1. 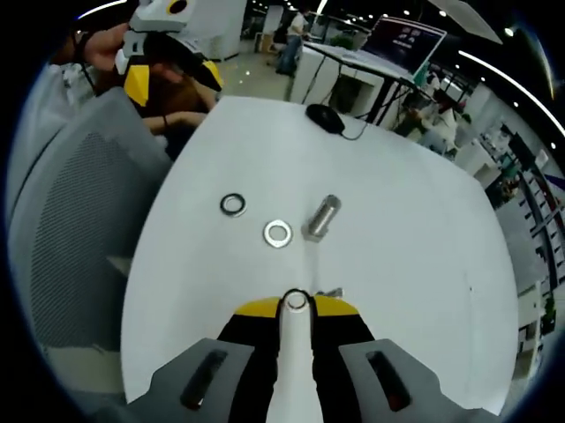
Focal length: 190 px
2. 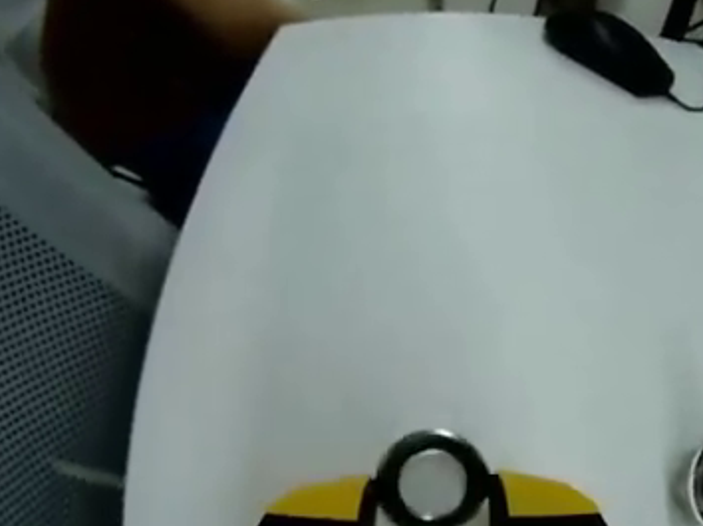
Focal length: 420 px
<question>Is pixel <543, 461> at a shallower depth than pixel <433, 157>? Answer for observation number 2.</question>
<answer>yes</answer>
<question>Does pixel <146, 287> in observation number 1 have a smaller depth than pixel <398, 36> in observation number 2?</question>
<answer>yes</answer>
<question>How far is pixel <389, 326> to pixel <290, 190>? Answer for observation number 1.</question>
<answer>236 millimetres</answer>
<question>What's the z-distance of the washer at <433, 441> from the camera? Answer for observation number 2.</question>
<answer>124 millimetres</answer>
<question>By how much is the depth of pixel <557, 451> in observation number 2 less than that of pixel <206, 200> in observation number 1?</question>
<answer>113 millimetres</answer>
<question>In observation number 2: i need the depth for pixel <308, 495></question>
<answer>88 millimetres</answer>
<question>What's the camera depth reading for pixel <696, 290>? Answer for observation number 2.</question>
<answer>143 millimetres</answer>
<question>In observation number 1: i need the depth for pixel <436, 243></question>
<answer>278 millimetres</answer>
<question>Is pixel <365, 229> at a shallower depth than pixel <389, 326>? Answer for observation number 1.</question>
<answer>no</answer>
